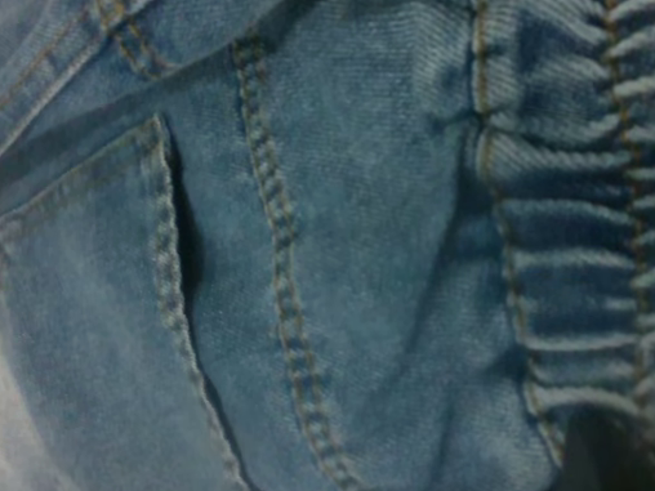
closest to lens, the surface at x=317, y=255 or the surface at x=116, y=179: The surface at x=317, y=255
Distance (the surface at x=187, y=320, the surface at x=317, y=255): 5.4 cm
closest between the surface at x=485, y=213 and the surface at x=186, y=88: The surface at x=485, y=213
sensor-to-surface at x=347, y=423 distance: 16.8 cm
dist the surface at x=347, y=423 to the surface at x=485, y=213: 5.9 cm
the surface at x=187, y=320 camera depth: 20.7 cm
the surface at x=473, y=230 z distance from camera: 13.9 cm
